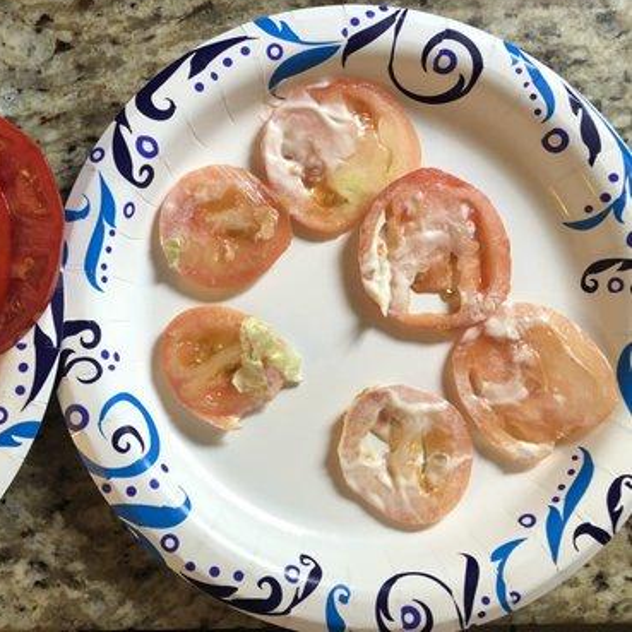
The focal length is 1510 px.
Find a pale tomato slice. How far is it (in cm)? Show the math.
Position in the image: (530, 382)
Edges: (453, 351), (608, 411)
Apparent size = √((608 - 453)² + (411 - 351)²) = 166 px
Physical size ≈ 6.7 cm
Distance from the camera = focal length × physical size / apparent size = 1510 × 6.7 / 166 = 60.9 cm
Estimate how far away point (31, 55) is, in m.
0.638
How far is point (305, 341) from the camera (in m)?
0.613
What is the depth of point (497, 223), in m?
0.607
